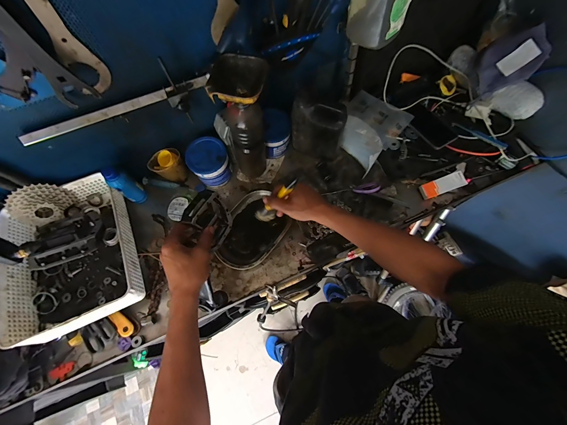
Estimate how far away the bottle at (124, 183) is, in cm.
64.1
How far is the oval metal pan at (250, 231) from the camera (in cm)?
65.4
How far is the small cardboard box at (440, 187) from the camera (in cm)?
66.8
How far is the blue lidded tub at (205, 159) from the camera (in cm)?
67.9
